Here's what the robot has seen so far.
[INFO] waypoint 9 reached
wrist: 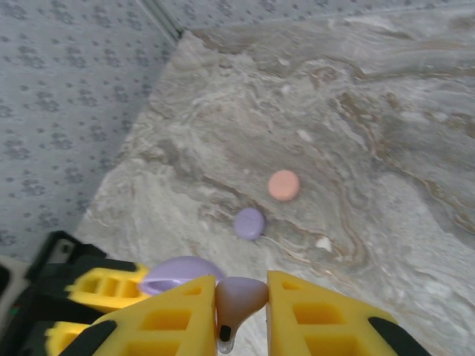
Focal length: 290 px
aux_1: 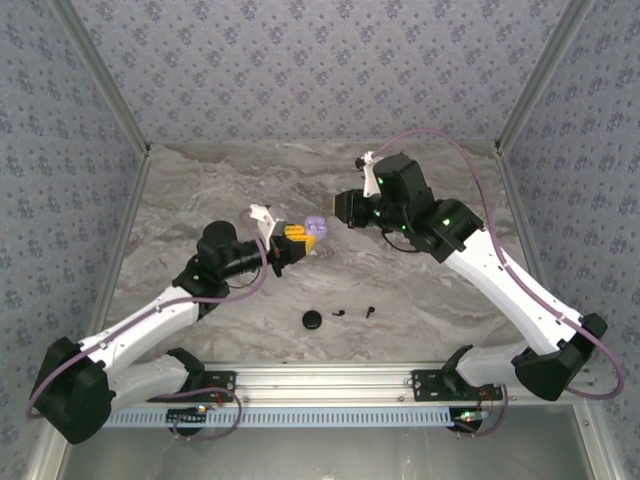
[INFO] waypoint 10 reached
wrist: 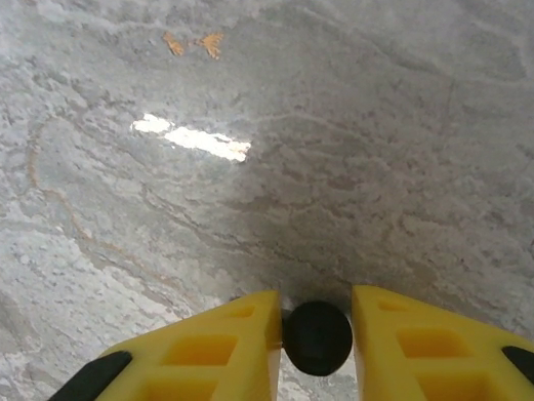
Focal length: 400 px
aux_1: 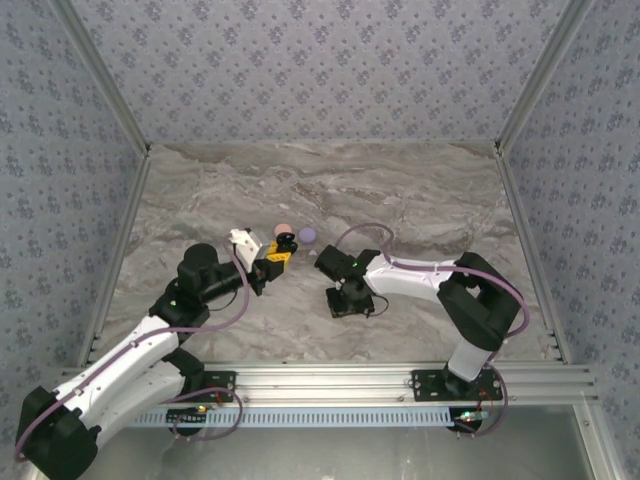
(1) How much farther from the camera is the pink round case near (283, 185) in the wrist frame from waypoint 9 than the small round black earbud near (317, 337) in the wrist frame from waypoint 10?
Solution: 35.3 centimetres
